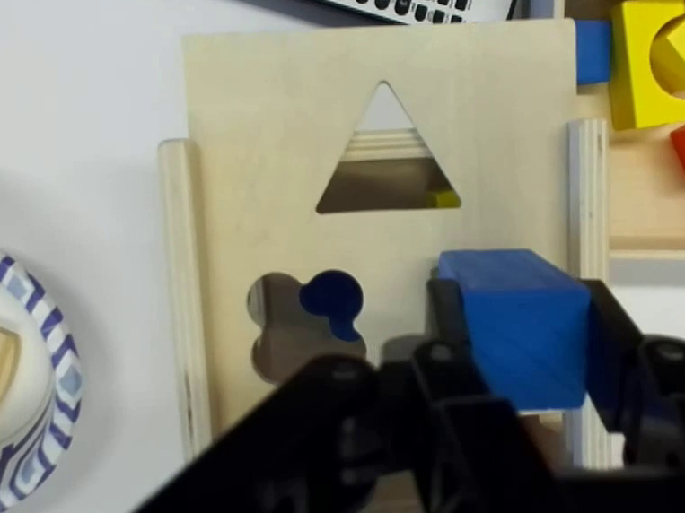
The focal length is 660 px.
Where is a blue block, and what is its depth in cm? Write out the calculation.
Location: (593, 30)
Edge pixels: (592, 21), (592, 82)
Apparent size = 82 - 21 = 61 px
Real size: about 2.9 cm
Distance from the camera = focal length * real size / apparent size = 660 * 2.9 / 61 = 31.4 cm
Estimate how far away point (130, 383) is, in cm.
34.9
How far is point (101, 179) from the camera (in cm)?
33.5
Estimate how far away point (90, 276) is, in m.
0.341
